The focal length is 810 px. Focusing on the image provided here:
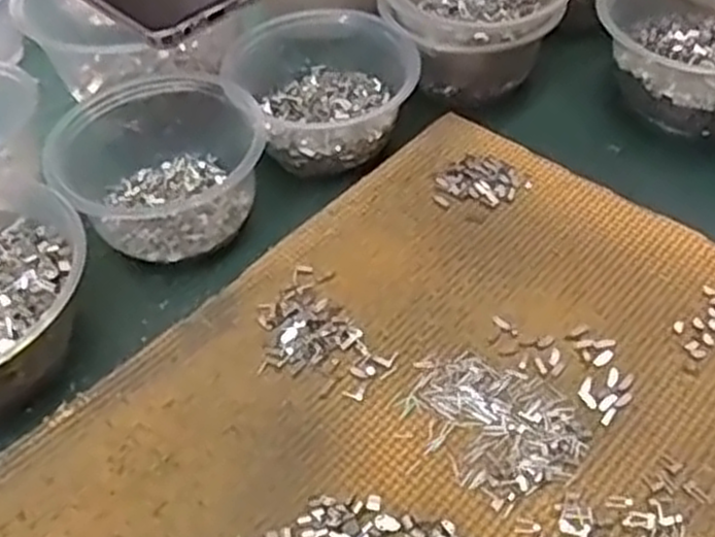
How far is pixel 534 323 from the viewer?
15.63 inches

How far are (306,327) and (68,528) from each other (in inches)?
5.44

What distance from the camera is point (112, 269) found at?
0.45 metres

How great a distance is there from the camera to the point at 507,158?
475mm

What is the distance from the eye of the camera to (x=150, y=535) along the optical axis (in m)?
0.34

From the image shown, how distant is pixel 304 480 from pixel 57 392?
137mm

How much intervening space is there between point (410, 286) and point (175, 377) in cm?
12.5

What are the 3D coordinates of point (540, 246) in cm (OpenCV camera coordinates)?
(9.6, -1.1, 43.1)

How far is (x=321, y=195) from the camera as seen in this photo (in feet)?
1.58

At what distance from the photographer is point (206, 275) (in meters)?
0.45

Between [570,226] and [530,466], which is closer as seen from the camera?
[530,466]

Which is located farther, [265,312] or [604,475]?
[265,312]

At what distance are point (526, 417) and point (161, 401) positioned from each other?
0.17 metres

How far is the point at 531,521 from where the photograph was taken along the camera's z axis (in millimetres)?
327

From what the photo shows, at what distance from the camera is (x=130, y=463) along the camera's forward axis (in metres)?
0.36

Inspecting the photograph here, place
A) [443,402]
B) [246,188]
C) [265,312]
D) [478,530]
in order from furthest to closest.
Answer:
[246,188], [265,312], [443,402], [478,530]

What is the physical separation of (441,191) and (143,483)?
224 mm

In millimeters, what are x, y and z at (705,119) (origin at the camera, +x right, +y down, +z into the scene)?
(202, -87, 476)

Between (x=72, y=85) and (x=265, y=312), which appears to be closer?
(x=265, y=312)

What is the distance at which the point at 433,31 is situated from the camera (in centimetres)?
47.9

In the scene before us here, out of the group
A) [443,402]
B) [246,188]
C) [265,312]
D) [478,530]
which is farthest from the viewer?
[246,188]

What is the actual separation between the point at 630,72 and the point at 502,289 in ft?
0.57

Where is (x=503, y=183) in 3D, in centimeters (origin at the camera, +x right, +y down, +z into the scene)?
(8.2, -4.8, 46.0)
